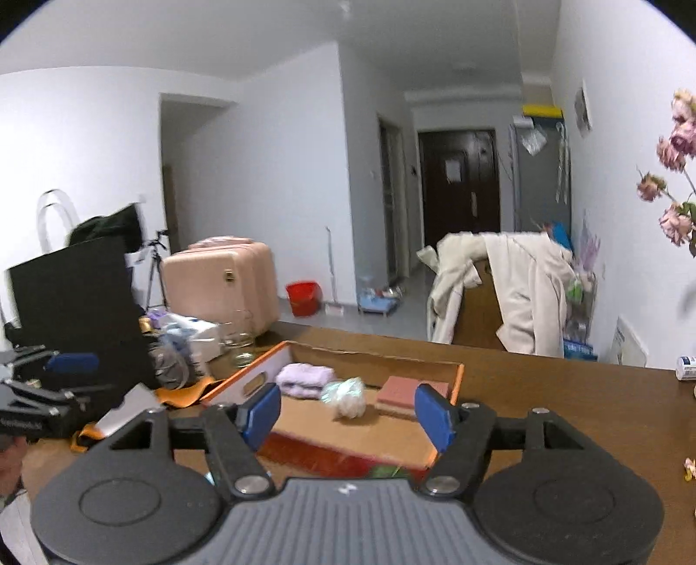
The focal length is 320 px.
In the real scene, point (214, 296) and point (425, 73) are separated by 3.99 m, point to point.
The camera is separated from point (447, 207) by 4.51 m.
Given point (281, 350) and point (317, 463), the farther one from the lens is point (281, 350).
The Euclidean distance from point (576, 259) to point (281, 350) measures 2.53 m.
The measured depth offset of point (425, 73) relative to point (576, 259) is 1.00 m.
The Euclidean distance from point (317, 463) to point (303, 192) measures 3.00 m.
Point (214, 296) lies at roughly 0.74 m from the camera.
